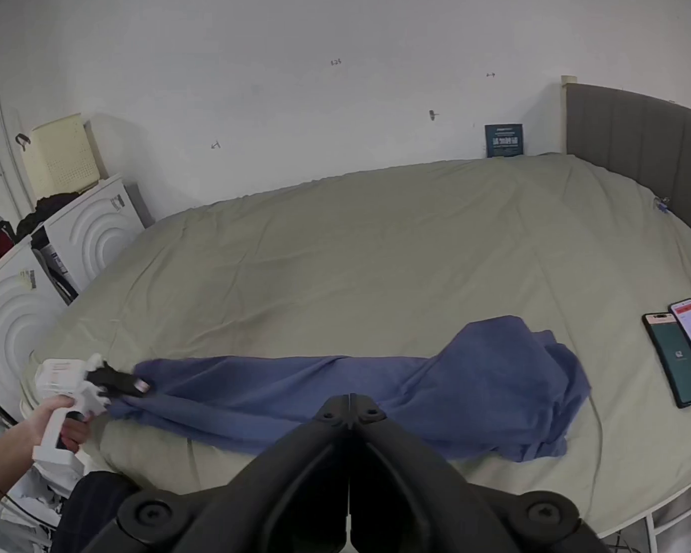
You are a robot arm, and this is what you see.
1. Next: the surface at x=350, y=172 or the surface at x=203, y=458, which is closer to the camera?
surface at x=203, y=458
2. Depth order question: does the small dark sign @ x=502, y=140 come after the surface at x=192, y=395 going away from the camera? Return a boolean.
true
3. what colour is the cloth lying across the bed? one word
Blue
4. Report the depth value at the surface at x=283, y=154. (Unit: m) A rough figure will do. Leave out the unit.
1.18
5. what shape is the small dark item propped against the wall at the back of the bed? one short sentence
It's roughly rectangular.
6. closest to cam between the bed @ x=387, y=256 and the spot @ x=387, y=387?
spot @ x=387, y=387
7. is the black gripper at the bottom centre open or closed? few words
closed, tips together
